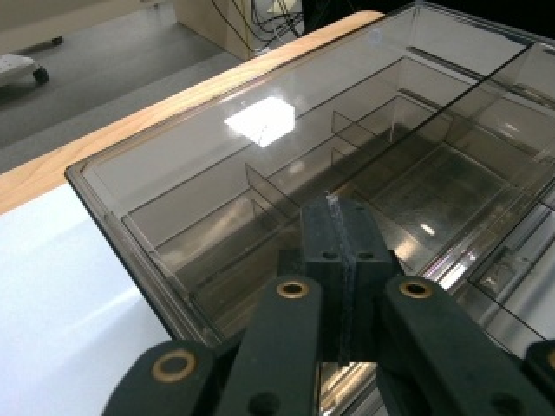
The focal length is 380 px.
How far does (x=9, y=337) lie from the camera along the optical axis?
0.680 ft

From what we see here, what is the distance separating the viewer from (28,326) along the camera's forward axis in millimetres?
214

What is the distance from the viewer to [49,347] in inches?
8.21

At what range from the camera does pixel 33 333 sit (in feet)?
0.696

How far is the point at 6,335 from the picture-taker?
20.7 cm

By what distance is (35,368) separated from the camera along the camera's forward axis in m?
0.198

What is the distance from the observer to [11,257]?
24.7 centimetres
